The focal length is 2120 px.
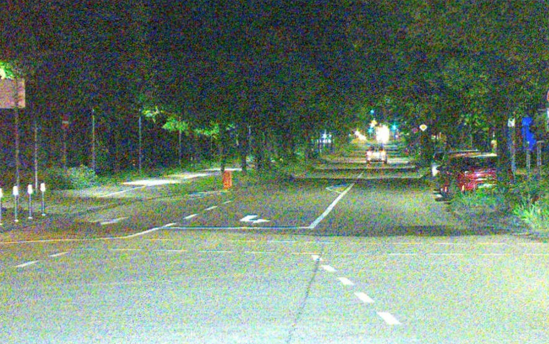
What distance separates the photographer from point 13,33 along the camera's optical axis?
60.0 meters

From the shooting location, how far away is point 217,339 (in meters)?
17.1

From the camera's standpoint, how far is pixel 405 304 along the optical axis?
71.0 feet

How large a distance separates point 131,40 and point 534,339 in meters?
53.8

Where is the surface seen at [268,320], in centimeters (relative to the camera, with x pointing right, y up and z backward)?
(-6, -133, -1927)

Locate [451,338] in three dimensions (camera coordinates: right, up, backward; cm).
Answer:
(147, -137, -1761)

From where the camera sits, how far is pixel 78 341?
16789mm

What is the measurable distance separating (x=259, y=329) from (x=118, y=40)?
5103cm

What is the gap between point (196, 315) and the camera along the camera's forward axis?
65.3 feet

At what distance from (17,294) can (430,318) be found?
472 cm

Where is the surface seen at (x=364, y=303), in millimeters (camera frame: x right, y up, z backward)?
(922, -1339, -21688)

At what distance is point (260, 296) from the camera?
22.6 metres

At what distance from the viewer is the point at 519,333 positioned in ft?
59.2

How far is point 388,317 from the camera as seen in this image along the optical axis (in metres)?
19.8

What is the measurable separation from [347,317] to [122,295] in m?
3.40

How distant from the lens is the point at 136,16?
7105 centimetres
